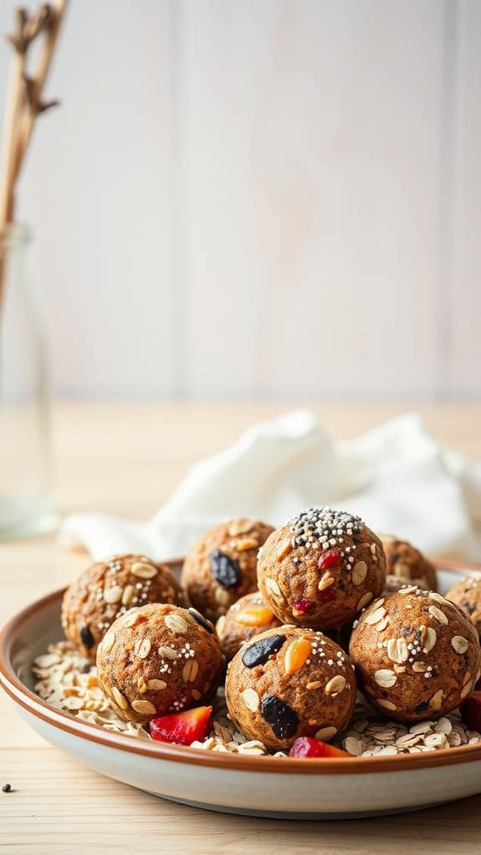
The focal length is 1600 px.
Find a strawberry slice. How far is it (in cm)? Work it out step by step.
Location: (315, 748)
Endpoints: (292, 746), (351, 755)
Size in the image = √((351 - 292)² + (755 - 746)²) = 60 px
True size ≈ 1.8 cm
Distance from the camera = focal length × true size / size in the image = 1600 × 1.8 / 60 = 48.0 cm
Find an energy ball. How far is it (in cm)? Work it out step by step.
Location: (290, 687)
Endpoints: (225, 692), (355, 680)
Size in the image = √((355 - 225)² + (692 - 680)²) = 131 px
True size ≈ 3.9 cm
Distance from the camera = focal length × true size / size in the image = 1600 × 3.9 / 131 = 47.6 cm
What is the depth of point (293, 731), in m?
0.474
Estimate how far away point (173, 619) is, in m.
0.510
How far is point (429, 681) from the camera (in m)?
0.483
